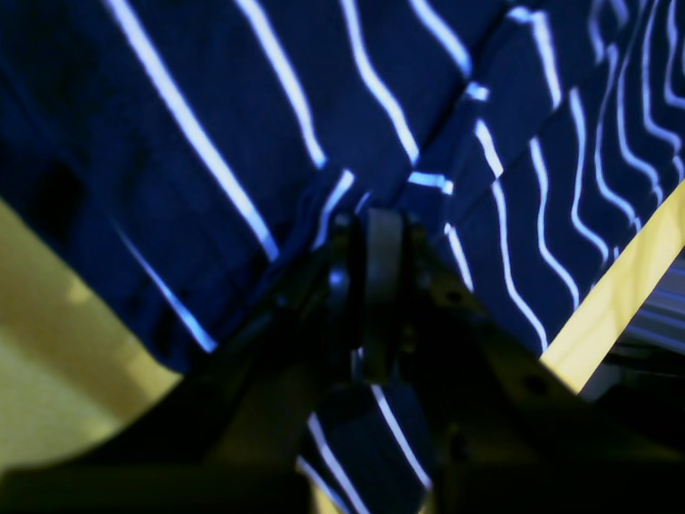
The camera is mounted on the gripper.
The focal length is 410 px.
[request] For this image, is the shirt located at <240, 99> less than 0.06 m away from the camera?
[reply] no
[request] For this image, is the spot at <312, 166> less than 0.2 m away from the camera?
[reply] yes
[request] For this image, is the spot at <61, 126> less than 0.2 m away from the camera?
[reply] yes
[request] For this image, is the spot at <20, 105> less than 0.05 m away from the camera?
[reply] no
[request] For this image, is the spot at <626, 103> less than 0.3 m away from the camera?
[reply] yes
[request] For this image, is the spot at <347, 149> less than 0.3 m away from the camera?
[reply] yes
